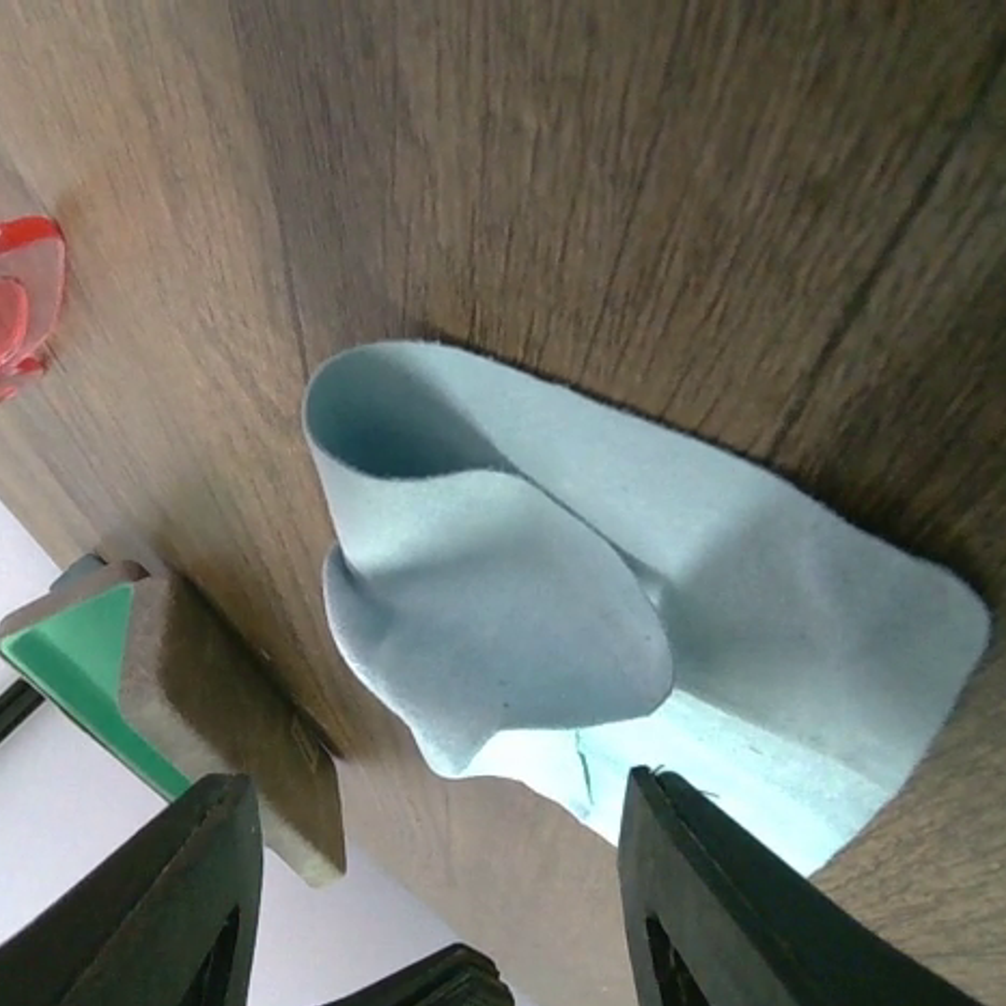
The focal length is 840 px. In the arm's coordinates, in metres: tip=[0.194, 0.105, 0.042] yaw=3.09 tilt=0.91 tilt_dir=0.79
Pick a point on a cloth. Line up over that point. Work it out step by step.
Cloth: pixel (582, 593)
Spot straight below the gripper: (505, 742)
Gap right in the image ≈ -0.003 m
Gap up in the image ≈ 0.010 m
Image right, in the arm's axes = (cos(yaw), sin(yaw)) = (cos(3.09), sin(3.09)) = (-0.999, 0.052)
Image up, in the arm's axes = (-sin(yaw), cos(yaw)) = (-0.052, -0.999)
Move = gap right · image right + gap up · image up = -0.003 · (-0.999, 0.052) + 0.010 · (-0.052, -0.999) = (0.002, -0.010) m
New position = tip + move = (0.194, 0.105) + (0.002, -0.010) = (0.196, 0.095) m
Length of the move = √(0.002² + (-0.010)²) = 0.010 m
Already lined up (within 0.02 m)? 0.010 < 0.02, so yes
